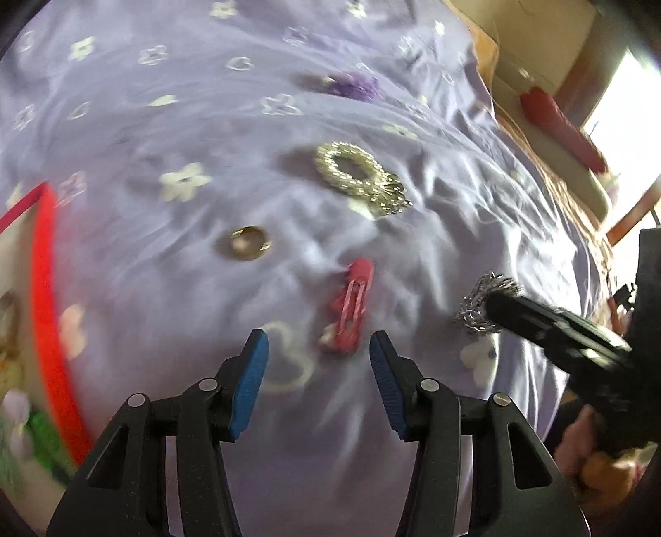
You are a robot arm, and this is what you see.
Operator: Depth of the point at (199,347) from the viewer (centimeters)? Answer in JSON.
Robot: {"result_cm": 12.2}
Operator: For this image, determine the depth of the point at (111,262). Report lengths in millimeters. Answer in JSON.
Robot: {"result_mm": 133}
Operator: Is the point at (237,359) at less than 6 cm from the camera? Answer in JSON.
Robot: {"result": false}
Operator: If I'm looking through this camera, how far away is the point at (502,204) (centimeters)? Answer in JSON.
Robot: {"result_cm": 25.8}
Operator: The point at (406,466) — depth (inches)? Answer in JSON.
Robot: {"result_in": 3.8}
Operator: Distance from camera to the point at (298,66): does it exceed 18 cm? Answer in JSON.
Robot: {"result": true}
